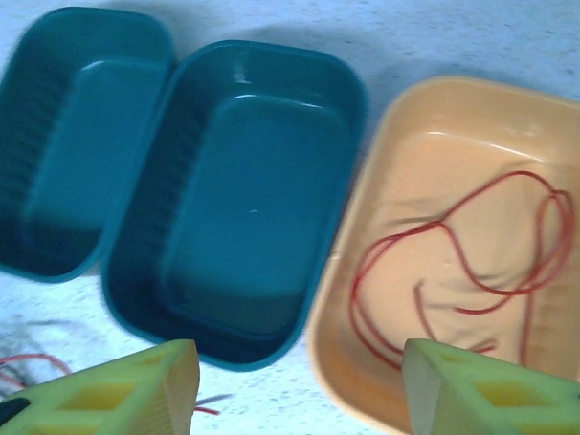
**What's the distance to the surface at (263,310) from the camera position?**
about 315 mm

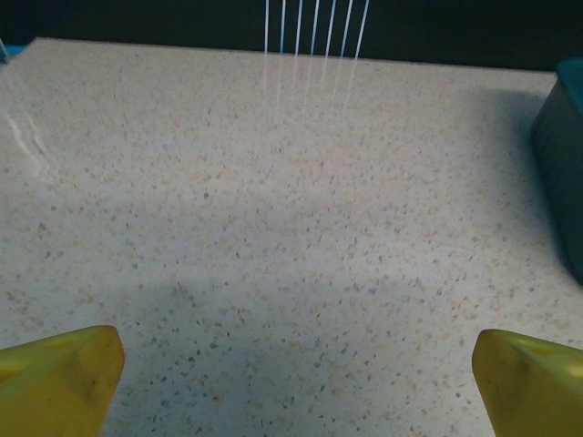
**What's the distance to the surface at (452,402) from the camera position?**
about 169 mm

